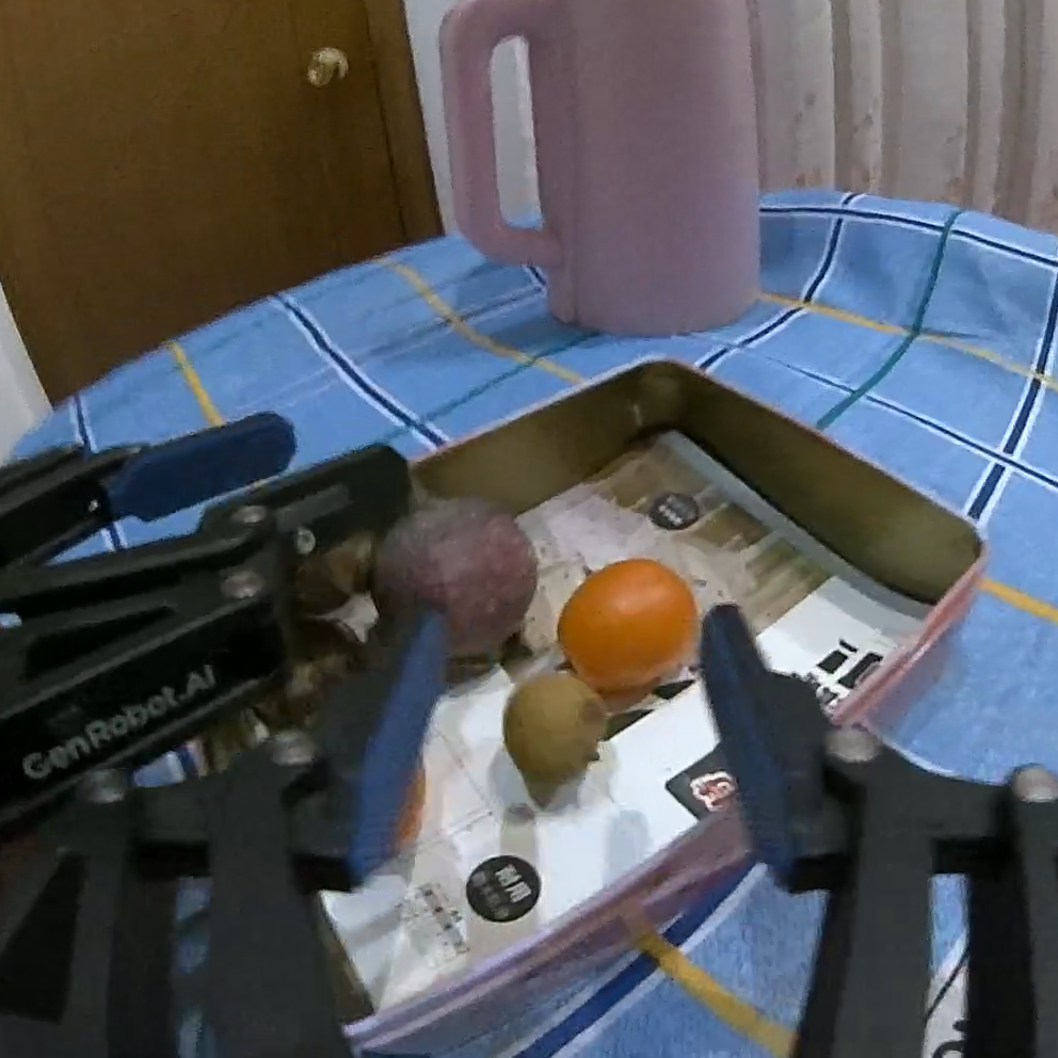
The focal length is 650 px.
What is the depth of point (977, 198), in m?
1.025
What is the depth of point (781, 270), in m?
0.411
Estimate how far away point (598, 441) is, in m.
0.257
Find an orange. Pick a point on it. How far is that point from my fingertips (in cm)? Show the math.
Where the fingertips would meet: pixel (570, 638), depth ≈ 12.9 cm
Orange: pixel (629, 625), depth ≈ 17.0 cm
Forward = object depth - fingertip depth = 17.0 - 12.9 = 4.1 cm
Right of the fingertips ≈ 1.6 cm
Down from the fingertips ≈ 0.8 cm
Total distance = √(forward² + right² + down²) = √(4.1² + 1.6² + 0.8²) = 4.5 cm
